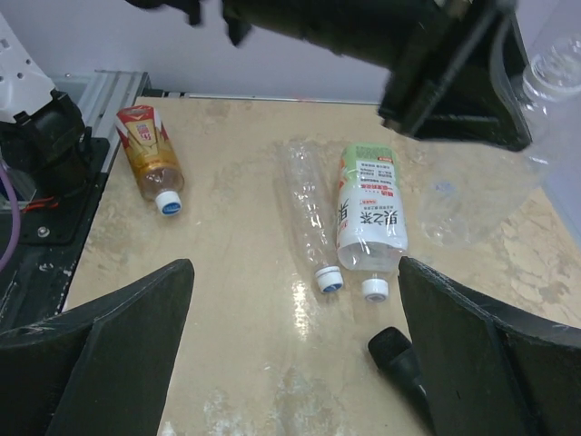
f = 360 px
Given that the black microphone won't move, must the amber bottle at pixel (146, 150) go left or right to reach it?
Right
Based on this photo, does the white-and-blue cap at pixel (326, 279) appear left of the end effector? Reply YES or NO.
NO
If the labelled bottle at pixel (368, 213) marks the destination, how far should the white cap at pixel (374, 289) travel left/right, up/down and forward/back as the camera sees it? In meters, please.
Left: 0.001 m; up: 0.085 m; forward: 0.034 m
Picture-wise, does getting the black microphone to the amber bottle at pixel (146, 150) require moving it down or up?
Up
